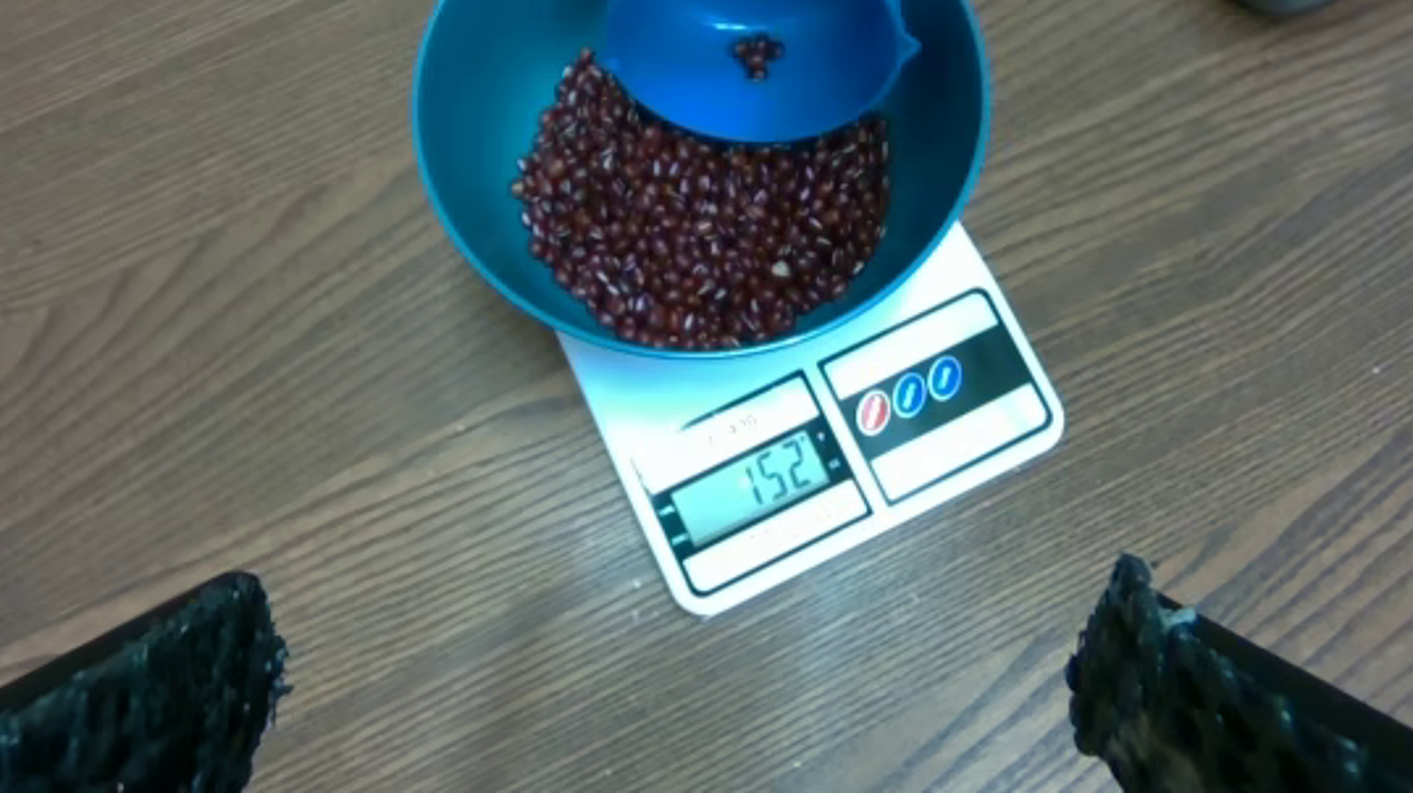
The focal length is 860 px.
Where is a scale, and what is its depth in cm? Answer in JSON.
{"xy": [786, 450], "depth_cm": 29.9}
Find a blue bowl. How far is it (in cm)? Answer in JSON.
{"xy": [518, 14], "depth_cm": 28.7}
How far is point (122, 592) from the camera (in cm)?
30.8
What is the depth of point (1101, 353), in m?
0.323
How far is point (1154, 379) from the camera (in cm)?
32.0
